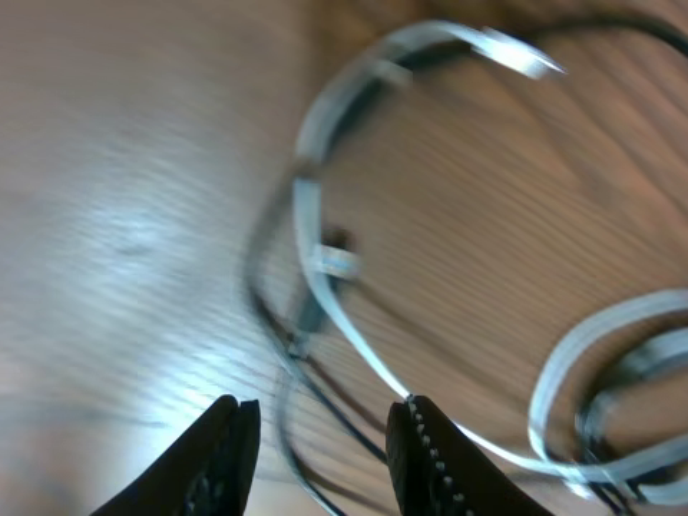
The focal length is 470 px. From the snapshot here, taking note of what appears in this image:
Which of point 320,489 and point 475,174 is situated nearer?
point 475,174

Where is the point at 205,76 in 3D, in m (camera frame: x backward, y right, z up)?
(-0.162, -0.049, 0.064)

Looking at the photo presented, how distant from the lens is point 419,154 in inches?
7.16

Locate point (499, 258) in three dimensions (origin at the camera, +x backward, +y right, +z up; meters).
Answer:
(-0.203, 0.067, 0.000)

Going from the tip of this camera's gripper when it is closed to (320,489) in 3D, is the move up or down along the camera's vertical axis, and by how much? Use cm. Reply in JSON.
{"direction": "down", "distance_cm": 8.5}

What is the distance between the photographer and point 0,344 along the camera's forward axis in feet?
0.613

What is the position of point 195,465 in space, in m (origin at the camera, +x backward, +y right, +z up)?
(-0.065, -0.021, -0.030)

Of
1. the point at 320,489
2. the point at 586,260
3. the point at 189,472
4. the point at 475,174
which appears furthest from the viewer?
the point at 320,489

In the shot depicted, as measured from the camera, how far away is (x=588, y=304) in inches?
8.58

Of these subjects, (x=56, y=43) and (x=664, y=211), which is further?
(x=664, y=211)

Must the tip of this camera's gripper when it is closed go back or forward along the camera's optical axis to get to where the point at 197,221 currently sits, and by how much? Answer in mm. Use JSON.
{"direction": "forward", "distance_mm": 85}

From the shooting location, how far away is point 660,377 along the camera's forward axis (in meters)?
0.240

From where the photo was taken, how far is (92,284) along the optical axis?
18.3cm

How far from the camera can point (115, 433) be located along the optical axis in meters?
0.209

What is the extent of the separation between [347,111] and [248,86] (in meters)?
0.037

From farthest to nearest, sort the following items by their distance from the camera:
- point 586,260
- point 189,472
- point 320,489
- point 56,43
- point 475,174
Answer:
point 320,489, point 586,260, point 475,174, point 56,43, point 189,472

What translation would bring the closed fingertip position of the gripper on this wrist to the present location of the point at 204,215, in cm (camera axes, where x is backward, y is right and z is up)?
(-8.4, -5.0, 5.0)

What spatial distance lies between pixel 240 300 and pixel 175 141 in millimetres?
68

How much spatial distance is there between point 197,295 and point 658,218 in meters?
0.201

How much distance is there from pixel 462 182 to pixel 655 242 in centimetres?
9.7

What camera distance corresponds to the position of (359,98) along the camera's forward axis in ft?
0.563

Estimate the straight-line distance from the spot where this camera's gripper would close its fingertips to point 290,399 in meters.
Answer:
0.126

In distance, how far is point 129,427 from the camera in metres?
0.209

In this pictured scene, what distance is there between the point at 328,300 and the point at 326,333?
16 millimetres

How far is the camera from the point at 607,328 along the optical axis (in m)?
0.224

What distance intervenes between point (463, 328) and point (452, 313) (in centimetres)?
1.1
